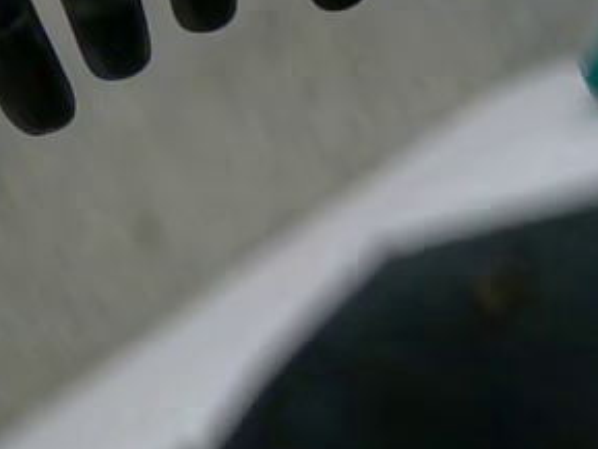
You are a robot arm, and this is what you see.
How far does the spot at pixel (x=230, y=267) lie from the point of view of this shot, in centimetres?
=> I'd estimate 69.1 cm.
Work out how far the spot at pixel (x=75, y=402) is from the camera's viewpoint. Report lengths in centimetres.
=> The depth is 58.8 cm.
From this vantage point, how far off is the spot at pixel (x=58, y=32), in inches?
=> That's 24.6 in.
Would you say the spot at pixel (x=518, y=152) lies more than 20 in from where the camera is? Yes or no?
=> yes
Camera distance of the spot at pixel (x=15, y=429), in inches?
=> 23.2 in, roughly.
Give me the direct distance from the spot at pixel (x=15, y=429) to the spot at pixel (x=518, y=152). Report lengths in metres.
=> Somewhere around 0.422 m.
